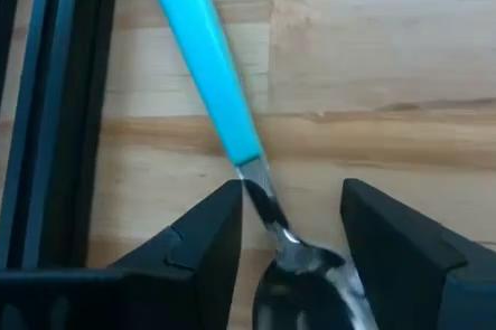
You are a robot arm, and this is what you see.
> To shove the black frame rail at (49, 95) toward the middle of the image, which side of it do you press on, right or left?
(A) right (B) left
(B)
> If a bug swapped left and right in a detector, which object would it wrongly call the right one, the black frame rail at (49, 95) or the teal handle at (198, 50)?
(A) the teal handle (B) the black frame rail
(B)
